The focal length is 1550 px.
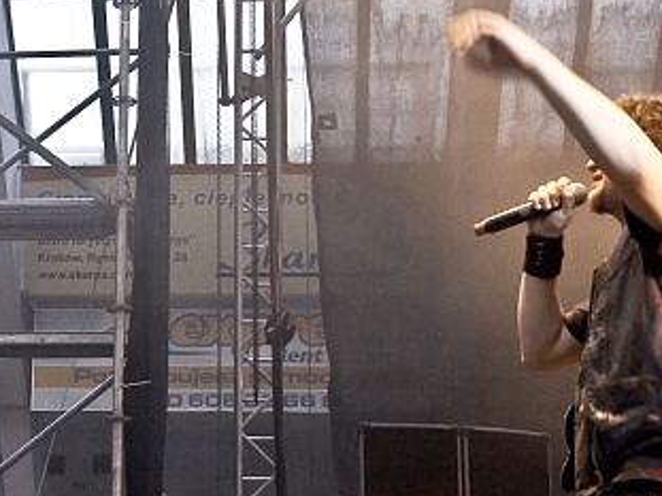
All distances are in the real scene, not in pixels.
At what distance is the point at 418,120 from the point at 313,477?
6866 millimetres

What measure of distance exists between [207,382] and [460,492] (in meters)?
6.47

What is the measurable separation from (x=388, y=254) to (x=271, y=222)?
0.68 metres

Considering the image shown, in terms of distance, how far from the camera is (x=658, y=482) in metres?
2.14

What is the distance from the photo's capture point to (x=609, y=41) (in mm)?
7476

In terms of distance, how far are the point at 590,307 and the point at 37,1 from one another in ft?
36.7

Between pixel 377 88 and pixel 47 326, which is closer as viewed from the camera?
pixel 377 88

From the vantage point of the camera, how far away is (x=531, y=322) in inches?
98.6

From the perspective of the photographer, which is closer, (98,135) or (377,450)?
(377,450)

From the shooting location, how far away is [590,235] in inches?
276

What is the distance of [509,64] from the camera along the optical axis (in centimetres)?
197

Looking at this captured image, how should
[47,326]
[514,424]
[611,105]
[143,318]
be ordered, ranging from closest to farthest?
[611,105] < [143,318] < [514,424] < [47,326]

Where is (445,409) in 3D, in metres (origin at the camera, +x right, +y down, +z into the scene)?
(0.50, 0.71, 6.83)

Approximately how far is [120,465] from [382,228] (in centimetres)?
280

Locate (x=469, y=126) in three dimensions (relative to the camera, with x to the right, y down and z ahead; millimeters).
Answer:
(629, -555, 7321)

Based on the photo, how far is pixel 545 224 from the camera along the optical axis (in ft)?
7.64

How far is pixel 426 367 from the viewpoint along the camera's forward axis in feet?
22.7

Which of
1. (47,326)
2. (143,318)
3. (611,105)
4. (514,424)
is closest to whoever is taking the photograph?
(611,105)

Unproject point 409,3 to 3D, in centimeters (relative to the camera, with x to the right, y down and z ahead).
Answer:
(35, -113, 734)

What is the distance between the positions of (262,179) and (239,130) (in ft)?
17.1

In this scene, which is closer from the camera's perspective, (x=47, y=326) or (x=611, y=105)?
(x=611, y=105)

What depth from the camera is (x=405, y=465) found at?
6.17 meters

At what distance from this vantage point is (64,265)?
12680mm
